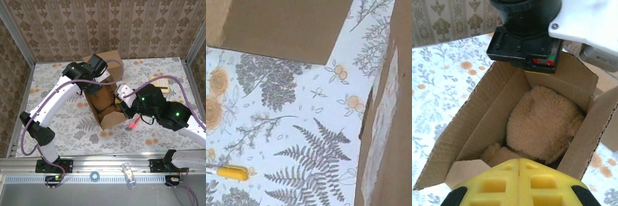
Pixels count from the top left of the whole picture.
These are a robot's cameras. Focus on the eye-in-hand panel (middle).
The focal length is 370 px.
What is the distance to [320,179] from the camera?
406 millimetres

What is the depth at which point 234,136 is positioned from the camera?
1.540ft

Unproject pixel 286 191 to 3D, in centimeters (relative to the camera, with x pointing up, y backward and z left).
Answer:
(-10.2, -43.0, 2.6)

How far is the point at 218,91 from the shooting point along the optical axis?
1.579 feet

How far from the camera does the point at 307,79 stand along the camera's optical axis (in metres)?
0.414

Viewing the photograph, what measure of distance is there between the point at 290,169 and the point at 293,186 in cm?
2.0

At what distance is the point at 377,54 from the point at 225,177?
24.8 centimetres

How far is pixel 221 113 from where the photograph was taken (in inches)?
18.89

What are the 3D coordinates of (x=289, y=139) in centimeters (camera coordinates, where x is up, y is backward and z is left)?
(-4.2, -42.7, 2.2)

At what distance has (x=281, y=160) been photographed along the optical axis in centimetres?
43.3

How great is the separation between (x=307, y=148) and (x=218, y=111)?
0.133 meters

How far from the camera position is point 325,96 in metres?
0.402

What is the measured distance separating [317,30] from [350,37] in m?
0.046

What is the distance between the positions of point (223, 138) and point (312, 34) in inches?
7.76

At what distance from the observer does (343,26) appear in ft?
1.285

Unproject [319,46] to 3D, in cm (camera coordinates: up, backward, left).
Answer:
(5.5, -37.4, -1.1)

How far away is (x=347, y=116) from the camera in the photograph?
38.8 cm
